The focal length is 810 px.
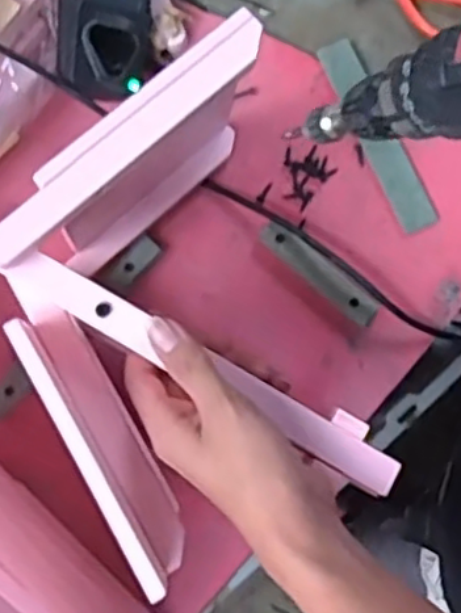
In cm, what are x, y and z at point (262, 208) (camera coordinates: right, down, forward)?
(2.5, -7.8, 63.1)

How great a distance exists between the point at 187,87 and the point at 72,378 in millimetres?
177

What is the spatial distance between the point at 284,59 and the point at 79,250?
9.09 inches

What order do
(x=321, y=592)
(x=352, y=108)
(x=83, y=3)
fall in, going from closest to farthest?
(x=321, y=592), (x=352, y=108), (x=83, y=3)

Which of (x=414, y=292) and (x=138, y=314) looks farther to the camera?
(x=414, y=292)

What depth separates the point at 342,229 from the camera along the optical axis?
638 mm

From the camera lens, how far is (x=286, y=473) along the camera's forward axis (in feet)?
1.335

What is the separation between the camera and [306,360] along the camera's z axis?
626 millimetres

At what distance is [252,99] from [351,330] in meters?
0.208

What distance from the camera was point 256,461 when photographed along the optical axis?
405 millimetres

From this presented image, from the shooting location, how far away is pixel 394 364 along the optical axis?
24.48 inches

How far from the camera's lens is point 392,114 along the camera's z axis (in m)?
0.394

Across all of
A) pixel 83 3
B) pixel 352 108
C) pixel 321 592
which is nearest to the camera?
pixel 321 592

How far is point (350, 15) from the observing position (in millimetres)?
662

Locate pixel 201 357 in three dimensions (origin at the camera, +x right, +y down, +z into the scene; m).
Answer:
(-0.015, 0.027, 0.431)

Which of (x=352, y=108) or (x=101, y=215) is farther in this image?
(x=101, y=215)

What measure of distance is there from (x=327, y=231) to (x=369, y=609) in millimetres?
327

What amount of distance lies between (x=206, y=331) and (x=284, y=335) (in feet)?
0.197

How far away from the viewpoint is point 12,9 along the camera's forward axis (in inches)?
23.63

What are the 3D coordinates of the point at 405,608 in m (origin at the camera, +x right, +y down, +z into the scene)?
(0.081, 0.139, 0.383)

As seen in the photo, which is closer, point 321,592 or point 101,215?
point 321,592

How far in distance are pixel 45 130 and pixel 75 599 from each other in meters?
0.350

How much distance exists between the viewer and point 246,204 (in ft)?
2.096
